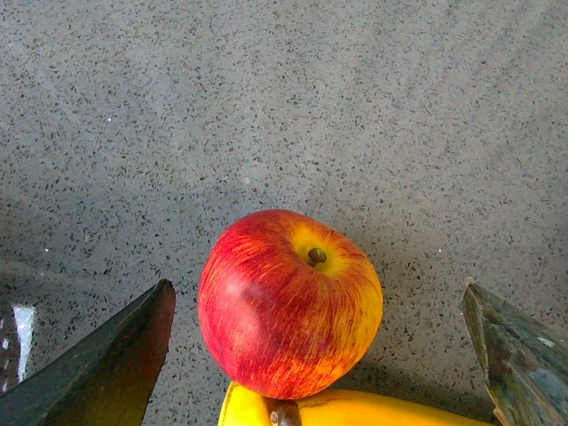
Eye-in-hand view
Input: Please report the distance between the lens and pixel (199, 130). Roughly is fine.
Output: 22 centimetres
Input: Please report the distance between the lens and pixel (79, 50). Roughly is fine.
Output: 24 centimetres
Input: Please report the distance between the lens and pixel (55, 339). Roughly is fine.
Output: 18 centimetres
